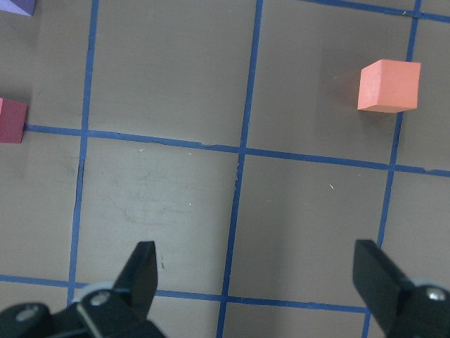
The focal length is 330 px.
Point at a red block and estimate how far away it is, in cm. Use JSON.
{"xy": [13, 112], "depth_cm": 46.2}
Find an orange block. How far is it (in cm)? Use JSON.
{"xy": [389, 81], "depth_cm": 44.8}
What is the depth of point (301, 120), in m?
0.51
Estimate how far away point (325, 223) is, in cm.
52.4
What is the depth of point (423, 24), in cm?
50.4
